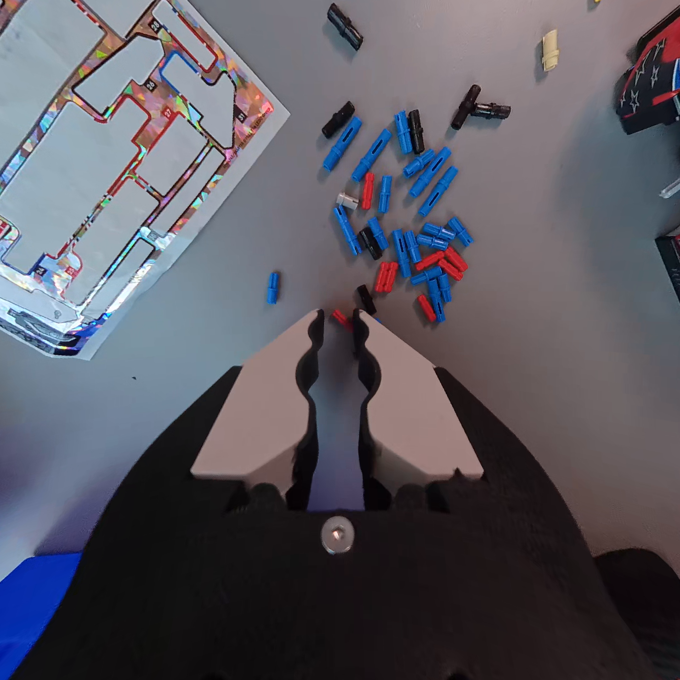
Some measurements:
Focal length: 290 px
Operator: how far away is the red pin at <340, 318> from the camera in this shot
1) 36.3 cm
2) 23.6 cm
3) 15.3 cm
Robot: 3
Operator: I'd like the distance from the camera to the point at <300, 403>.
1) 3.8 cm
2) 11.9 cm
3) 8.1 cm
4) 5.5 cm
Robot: 3
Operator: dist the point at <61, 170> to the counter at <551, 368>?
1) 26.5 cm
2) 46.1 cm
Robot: 1
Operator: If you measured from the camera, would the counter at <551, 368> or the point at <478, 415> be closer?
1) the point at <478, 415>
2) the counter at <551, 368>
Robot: 1
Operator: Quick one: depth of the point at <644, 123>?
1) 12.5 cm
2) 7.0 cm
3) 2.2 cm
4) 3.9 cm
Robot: 1
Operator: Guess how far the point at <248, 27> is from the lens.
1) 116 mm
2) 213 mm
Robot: 1
